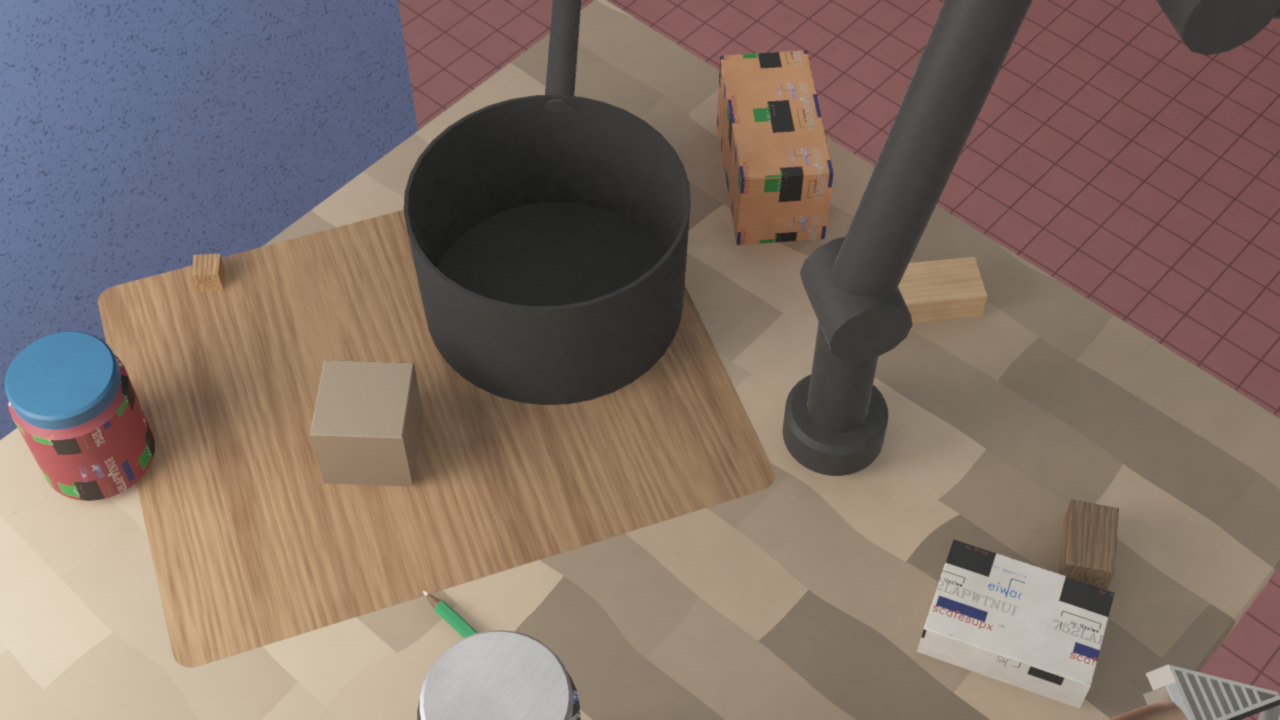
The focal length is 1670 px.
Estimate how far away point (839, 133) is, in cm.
239.7
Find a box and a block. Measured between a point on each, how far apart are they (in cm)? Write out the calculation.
Box: pixel (1017, 623), depth ≈ 105.8 cm
Block: pixel (1089, 543), depth ≈ 109.8 cm
Gap across the image ≈ 7.3 cm
Depth gap = 109.8 − 105.8 = 4.0 cm
Distance = √(gap across the image² + depth gap²) = √(7.3² + 4.0²) = 8.3 cm
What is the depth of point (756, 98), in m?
1.273
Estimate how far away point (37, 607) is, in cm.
110.3
